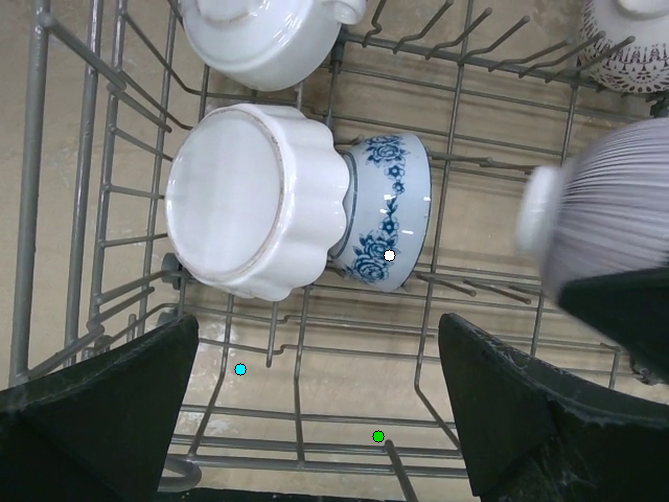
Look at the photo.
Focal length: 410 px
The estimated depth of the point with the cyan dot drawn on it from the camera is 14.9 inches.
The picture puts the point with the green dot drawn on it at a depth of 15.8 inches.
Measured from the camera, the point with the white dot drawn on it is 10.2 inches away.
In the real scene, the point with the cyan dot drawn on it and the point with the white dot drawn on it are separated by 8.0 inches, point to point.
